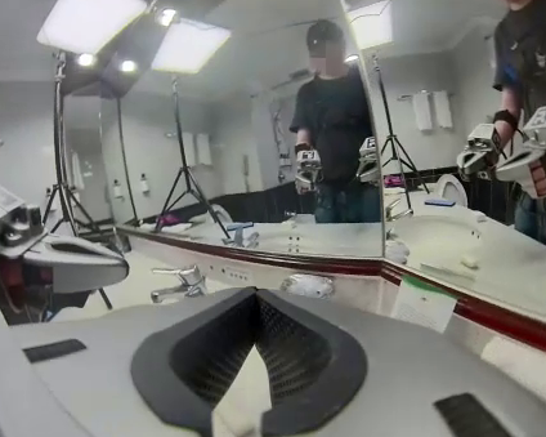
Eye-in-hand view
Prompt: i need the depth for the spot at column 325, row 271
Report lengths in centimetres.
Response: Approximately 39.8 cm

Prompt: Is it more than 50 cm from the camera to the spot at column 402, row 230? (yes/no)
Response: Yes

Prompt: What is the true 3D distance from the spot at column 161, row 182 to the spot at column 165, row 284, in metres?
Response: Approximately 1.303 m

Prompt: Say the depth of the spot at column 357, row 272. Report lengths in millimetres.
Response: Approximately 365 mm

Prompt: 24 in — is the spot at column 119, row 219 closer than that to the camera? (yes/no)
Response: No

